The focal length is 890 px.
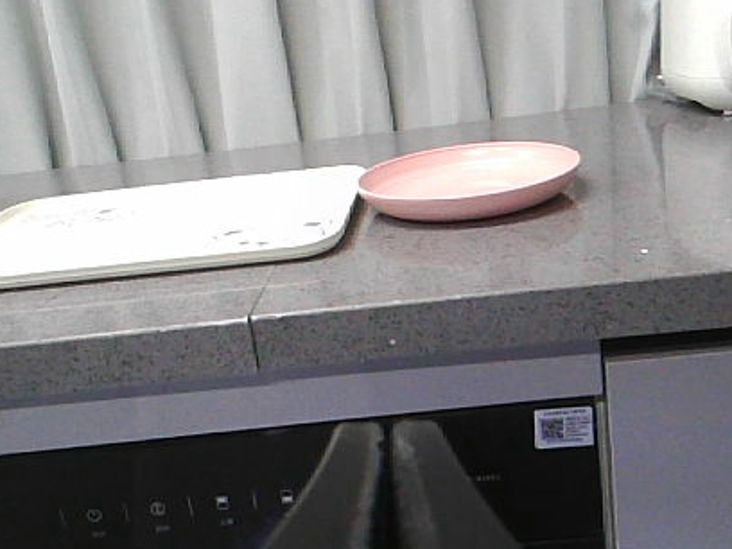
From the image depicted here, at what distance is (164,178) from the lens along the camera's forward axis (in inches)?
41.87

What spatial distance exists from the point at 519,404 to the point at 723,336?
0.142 m

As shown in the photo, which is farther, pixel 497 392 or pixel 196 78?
pixel 196 78

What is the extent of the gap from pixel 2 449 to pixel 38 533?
0.240 ft

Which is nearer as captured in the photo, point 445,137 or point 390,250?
point 390,250

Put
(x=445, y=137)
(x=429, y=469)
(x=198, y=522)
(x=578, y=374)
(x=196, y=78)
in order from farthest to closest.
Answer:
1. (x=196, y=78)
2. (x=445, y=137)
3. (x=198, y=522)
4. (x=578, y=374)
5. (x=429, y=469)

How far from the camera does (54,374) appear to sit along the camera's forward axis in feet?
1.984

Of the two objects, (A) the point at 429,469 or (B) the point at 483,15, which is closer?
(A) the point at 429,469

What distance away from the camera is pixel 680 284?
0.557 metres

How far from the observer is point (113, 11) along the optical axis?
3.855ft

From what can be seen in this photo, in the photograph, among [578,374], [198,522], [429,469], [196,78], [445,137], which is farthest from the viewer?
[196,78]

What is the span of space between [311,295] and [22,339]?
0.642ft

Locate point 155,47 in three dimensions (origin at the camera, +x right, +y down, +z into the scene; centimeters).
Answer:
(-27.3, -29.4, 115.8)

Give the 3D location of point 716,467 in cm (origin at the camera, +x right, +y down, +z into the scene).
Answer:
(24.2, 13.3, 61.2)

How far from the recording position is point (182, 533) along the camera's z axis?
0.662 meters

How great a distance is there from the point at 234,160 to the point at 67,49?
27.5 cm

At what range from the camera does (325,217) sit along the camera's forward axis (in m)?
0.777

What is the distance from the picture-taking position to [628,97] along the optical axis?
115.1 cm

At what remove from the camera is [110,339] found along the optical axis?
0.595 m

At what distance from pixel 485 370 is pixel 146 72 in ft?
2.532

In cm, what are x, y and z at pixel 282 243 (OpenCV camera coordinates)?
(-6.9, -2.6, 72.8)

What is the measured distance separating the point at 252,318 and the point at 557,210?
0.277m

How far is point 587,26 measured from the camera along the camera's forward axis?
3.687 feet
